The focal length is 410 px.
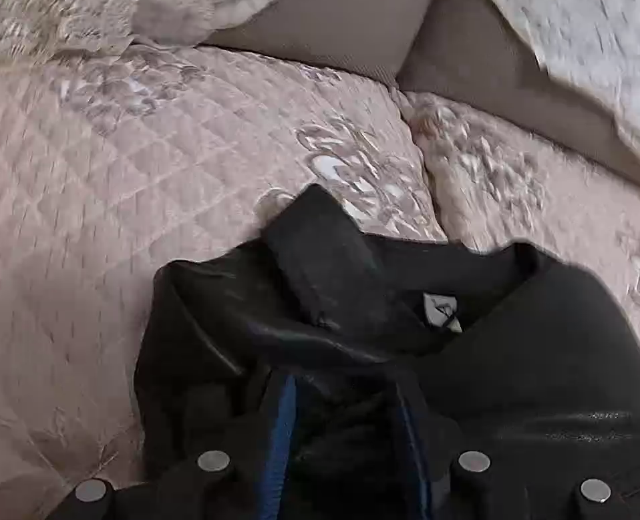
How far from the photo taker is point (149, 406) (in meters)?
0.118

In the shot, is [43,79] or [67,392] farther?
[43,79]

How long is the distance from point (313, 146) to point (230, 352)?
17.8 centimetres

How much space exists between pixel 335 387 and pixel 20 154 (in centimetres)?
21.4

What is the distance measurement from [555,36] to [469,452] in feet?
1.367

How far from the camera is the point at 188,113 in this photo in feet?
0.818

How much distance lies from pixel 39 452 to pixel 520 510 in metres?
0.137

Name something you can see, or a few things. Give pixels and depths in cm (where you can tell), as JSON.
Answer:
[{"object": "quilted pink sofa seat", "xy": [9, 253], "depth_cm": 14.5}, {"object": "black leather-look jacket", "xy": [530, 354]}]

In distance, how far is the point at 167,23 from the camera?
279 mm

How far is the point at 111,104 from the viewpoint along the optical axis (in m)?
0.235

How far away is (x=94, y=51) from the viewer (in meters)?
0.267

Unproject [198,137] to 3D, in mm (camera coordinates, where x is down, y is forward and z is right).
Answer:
(-74, 235, -73)

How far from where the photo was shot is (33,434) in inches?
4.12

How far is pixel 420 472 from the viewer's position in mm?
73

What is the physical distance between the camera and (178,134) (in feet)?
0.759

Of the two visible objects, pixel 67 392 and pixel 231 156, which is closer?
pixel 67 392

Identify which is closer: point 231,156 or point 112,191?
point 112,191

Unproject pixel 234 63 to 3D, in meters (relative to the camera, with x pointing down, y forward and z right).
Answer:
(-0.166, 0.315, -0.073)
